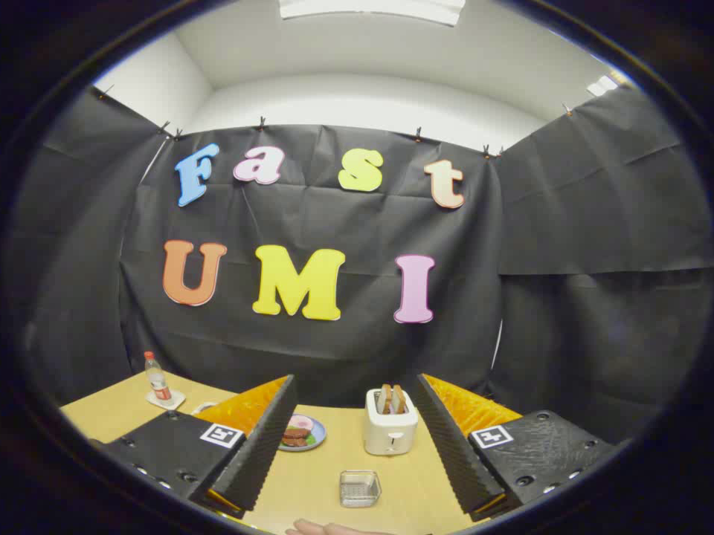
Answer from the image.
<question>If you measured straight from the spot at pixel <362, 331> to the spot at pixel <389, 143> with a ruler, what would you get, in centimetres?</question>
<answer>Approximately 97.3 centimetres.</answer>
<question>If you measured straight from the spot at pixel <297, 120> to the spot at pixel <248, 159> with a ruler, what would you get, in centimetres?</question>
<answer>Approximately 35.1 centimetres.</answer>
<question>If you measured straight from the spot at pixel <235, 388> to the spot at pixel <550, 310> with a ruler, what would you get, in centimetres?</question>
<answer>Approximately 127.8 centimetres.</answer>
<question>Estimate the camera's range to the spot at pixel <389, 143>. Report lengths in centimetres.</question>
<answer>Approximately 98.8 centimetres.</answer>
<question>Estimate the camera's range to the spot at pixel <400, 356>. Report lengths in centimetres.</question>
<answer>Approximately 89.4 centimetres.</answer>
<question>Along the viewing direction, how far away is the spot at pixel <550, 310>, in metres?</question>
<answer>Approximately 0.603 metres.</answer>
